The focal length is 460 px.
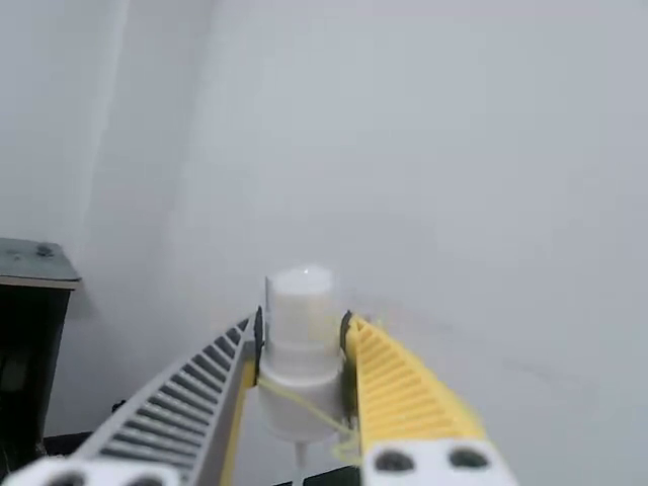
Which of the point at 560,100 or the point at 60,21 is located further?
the point at 60,21

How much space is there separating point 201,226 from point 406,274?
0.498 metres

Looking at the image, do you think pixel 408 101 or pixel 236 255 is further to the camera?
pixel 236 255

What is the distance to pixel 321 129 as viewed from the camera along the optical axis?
2.390 feet

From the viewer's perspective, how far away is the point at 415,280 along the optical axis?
1.967ft

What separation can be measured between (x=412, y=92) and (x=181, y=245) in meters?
0.606

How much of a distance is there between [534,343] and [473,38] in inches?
14.15

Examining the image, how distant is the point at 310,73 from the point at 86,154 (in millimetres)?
705

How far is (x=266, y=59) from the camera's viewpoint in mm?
816

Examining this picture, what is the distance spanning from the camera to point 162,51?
101.7 cm

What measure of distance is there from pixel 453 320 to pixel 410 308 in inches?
2.42

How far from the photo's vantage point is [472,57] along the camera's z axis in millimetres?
555

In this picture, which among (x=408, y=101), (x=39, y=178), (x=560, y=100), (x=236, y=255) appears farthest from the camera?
(x=39, y=178)

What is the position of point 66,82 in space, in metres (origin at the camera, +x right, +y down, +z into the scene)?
(-0.588, -0.369, 1.105)

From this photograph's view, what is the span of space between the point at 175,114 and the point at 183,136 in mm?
57

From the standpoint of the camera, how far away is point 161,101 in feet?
3.385

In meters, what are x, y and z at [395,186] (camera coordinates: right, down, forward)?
(0.114, -0.068, 0.628)

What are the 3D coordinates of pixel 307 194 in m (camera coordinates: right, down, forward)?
(-0.008, -0.068, 0.749)

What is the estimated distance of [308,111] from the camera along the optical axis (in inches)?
29.47

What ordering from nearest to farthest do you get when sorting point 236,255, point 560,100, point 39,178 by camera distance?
point 560,100
point 236,255
point 39,178

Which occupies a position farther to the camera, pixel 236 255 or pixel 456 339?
pixel 236 255

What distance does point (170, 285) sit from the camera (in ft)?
3.362

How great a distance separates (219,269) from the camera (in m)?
0.916
